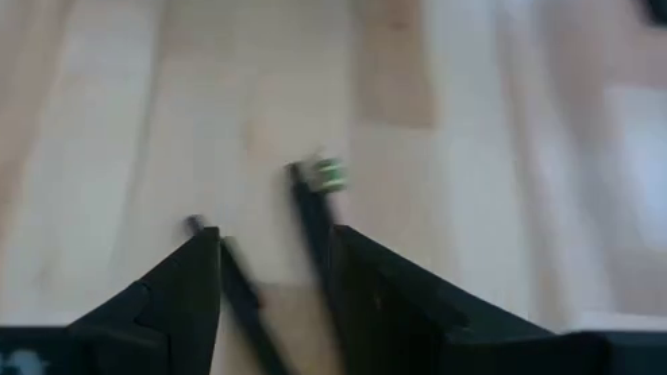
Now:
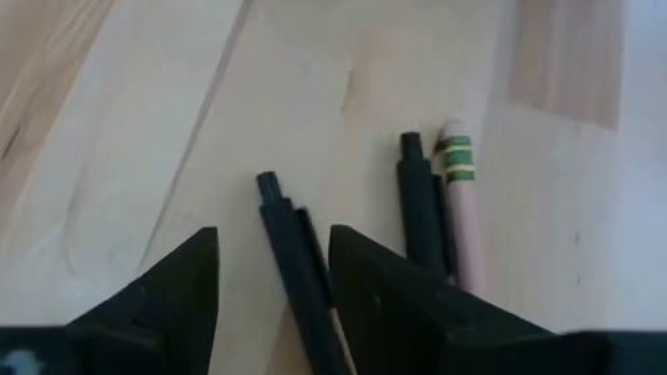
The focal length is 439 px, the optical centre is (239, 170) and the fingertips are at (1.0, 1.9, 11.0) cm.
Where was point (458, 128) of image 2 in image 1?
[326, 153]
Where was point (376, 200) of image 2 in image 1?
[278, 220]
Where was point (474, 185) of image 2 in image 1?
[346, 194]
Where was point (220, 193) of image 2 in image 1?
[160, 238]
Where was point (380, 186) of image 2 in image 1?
[280, 208]
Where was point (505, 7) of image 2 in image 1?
[346, 49]
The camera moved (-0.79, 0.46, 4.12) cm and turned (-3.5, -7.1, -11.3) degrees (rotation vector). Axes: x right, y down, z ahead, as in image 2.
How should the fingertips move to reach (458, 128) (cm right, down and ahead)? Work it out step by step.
Match in image 1: (326, 153)
Lens distortion: small
Without the rotation = (326, 153) rotated by (3.5, 7.1, 11.3) degrees = (389, 149)
Disparity in x = 389 - 458 = -69 px
Pixels from centre = 389 - 239 = 150 px
Depth = (focal length * move right - pixels from centre * move ahead) / disparity = (439 * (-0.79) - 150 * 4.12) / (-69) = (-346.81 - 618) / (-69) = -964.81 / (-69) = 14.0 cm
Right of the camera = (x - centre x) * depth / focal length = (458 - 239) * 14.0 / 439 = 7.0 cm
Down from the camera = (y - centre y) * depth / focal length = (128 - 170) * 14.0 / 439 = -1.3 cm
Offset = (right, down, depth) - fingertips = (7.0, -1.3, 14.0) - (1.0, 1.9, 11.0) = (6.0, -3.2, 3.0) cm
If I closed now, would that point be between the fingertips? no
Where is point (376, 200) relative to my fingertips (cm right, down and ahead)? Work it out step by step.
Match in image 1: (278, 220)
Lens distortion: small
Without the rotation = (278, 220) rotated by (3.5, 7.1, 11.3) degrees = (325, 206)
Disparity in x = 325 - 376 = -51 px
Pixels from centre = 325 - 239 = 86 px
Depth = (focal length * move right - pixels from centre * move ahead) / disparity = (439 * (-0.79) - 86 * 4.12) / (-51) = (-346.81 - 354.32) / (-51) = -701.13 / (-51) = 13.7 cm
Right of the camera = (x - centre x) * depth / focal length = (376 - 239) * 13.7 / 439 = 4.3 cm
Down from the camera = (y - centre y) * depth / focal length = (200 - 170) * 13.7 / 439 = 0.9 cm
Offset = (right, down, depth) - fingertips = (4.3, 0.9, 13.7) - (1.0, 1.9, 11.0) = (3.3, -1.0, 2.7) cm
If I closed now, would that point be between the fingertips? no
